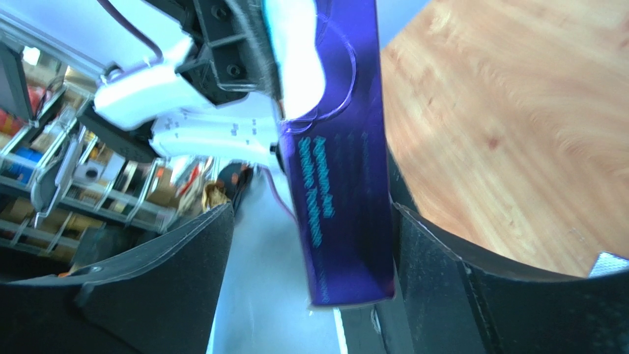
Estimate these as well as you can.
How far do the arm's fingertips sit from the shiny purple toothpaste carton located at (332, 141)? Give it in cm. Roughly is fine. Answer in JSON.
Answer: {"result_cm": 4}
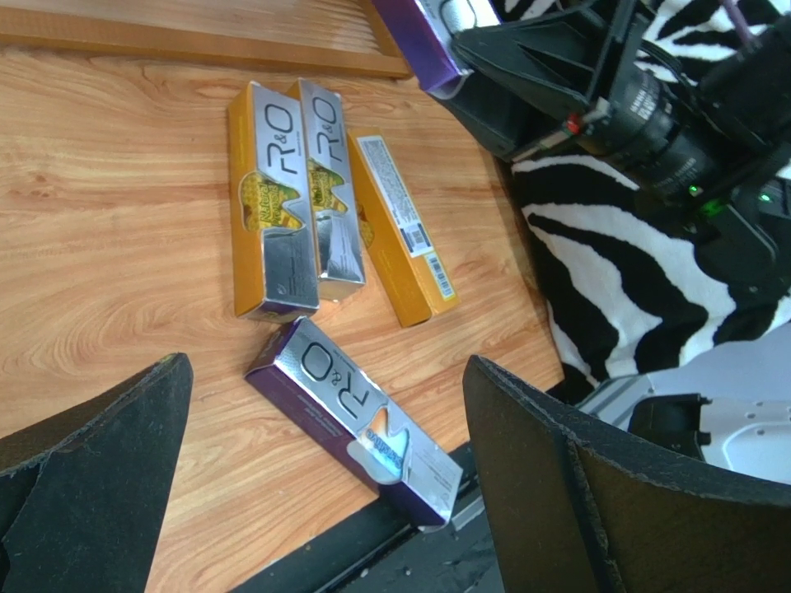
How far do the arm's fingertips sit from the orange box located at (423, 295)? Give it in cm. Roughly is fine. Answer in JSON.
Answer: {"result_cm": 33}
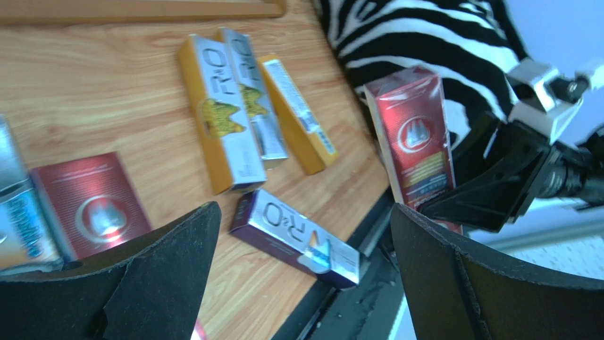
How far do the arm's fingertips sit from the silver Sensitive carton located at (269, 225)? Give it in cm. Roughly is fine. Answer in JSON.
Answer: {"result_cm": 19}
